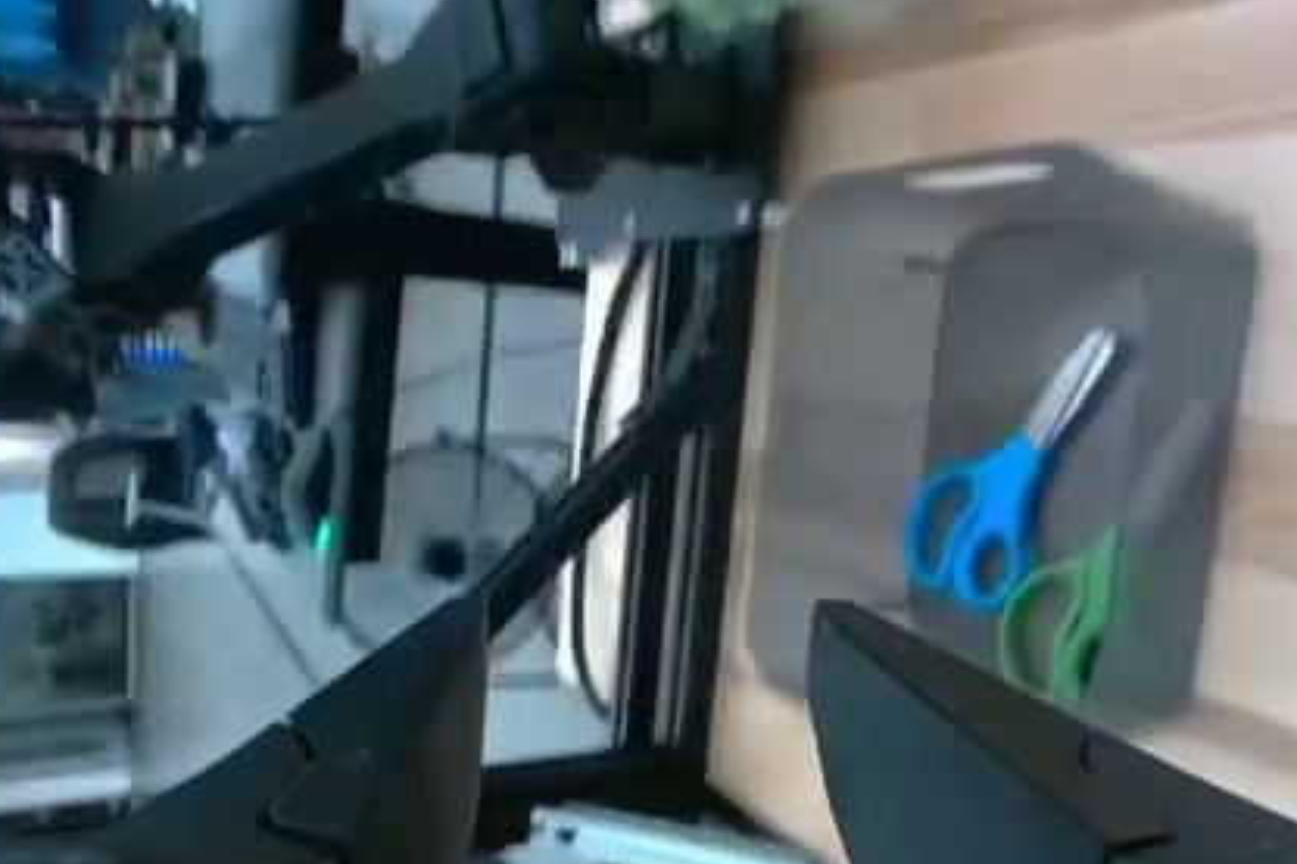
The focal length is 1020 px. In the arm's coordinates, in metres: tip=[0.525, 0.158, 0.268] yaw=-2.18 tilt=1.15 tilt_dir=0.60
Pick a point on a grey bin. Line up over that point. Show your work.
Grey bin: at (1180, 276)
Spot straight below the gripper: right of the picture
Offset right in the picture ~ -0.123 m
Offset up in the picture ~ 0.076 m
Picture right, in the arm's axes = (cos(yaw), sin(yaw)) = (cos(-2.18), sin(-2.18)) = (-0.572, -0.820)
Picture up, in the arm's axes = (-sin(yaw), cos(yaw)) = (0.820, -0.572)
Move = offset right * picture right + offset up * picture up = -0.123 * (-0.572, -0.820) + 0.076 * (0.820, -0.572) = (0.133, 0.057) m
New position = tip + move = (0.525, 0.158) + (0.133, 0.057) = (0.658, 0.215) m
Length of the move = sqrt(0.133**2 + 0.057**2) = 0.145 m
Already lined up (within 0.02 m)? 0.145 >= 0.02, so no
